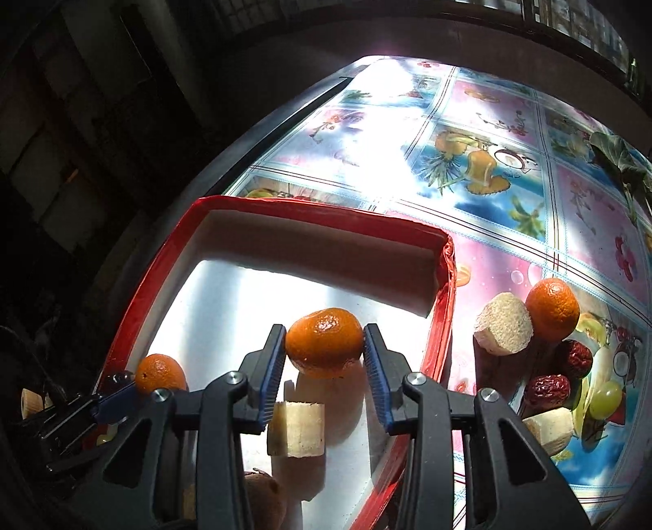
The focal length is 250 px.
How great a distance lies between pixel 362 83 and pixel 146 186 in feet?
4.996

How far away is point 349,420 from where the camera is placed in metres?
0.110

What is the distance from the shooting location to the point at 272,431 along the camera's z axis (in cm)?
9.4

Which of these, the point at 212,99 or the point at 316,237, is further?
the point at 212,99

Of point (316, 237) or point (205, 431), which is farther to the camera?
point (316, 237)

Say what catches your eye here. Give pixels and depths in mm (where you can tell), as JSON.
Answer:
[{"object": "green grape", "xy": [606, 398]}, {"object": "pale cut chunk", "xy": [296, 428], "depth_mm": 93}, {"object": "brown fruit", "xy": [263, 500]}, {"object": "tablecloth", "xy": [481, 134], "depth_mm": 198}]

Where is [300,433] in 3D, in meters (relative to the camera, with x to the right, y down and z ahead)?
(-0.010, 0.072, 0.092)

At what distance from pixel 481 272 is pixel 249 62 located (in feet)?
5.510

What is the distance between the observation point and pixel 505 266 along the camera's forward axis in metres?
0.130

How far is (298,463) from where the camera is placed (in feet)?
0.336

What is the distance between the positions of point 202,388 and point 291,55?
4.956ft

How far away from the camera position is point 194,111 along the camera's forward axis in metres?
1.241

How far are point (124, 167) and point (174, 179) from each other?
424mm

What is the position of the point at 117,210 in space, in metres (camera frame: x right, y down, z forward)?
(-1.451, -0.415, 1.295)

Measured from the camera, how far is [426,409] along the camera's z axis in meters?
0.061

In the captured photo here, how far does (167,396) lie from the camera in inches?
2.44

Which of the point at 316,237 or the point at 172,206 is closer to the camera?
the point at 316,237

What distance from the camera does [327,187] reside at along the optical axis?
0.203 metres
